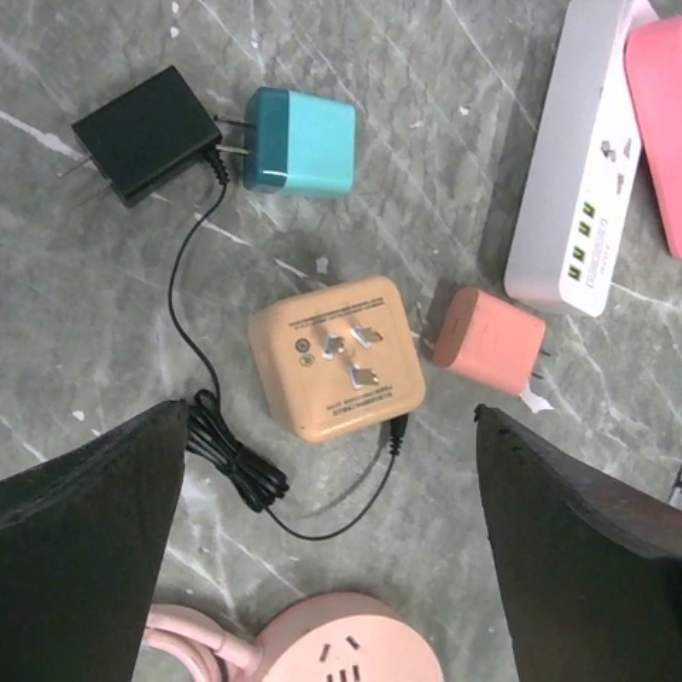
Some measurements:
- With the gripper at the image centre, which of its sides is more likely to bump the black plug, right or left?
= left
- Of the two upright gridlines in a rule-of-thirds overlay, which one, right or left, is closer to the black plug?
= left
